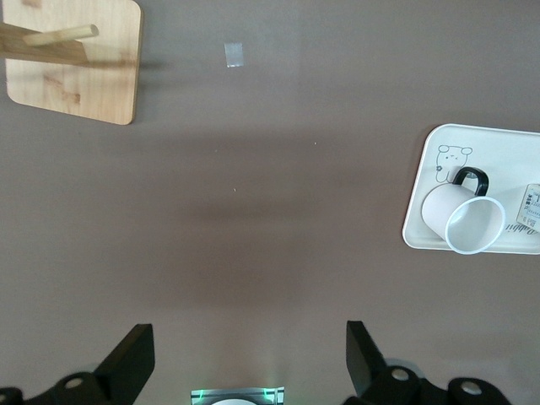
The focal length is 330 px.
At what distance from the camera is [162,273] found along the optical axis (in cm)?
56.5

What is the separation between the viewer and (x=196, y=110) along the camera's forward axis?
1.556ft

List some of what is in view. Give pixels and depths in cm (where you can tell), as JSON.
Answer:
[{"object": "cup", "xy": [459, 221]}, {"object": "tray", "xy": [506, 138], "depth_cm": 52.9}]

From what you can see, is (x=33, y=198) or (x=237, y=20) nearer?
(x=237, y=20)

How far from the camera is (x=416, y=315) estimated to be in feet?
2.123

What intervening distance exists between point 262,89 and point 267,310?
15.33 inches

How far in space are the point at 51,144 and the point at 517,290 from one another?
0.871 m

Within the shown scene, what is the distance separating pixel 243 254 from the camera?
56.5 centimetres

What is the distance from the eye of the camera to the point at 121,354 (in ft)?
0.396

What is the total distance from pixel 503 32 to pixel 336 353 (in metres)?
0.623

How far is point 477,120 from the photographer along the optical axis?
0.515 m

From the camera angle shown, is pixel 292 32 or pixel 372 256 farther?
pixel 372 256

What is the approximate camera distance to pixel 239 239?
1.817 ft

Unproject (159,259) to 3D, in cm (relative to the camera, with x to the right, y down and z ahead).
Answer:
(-19.2, 9.0, 55.5)

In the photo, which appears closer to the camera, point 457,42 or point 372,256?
point 457,42

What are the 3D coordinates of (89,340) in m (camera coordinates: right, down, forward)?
(-0.341, 0.249, 0.602)

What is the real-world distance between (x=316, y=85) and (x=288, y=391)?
2.012ft

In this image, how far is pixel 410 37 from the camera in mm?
463
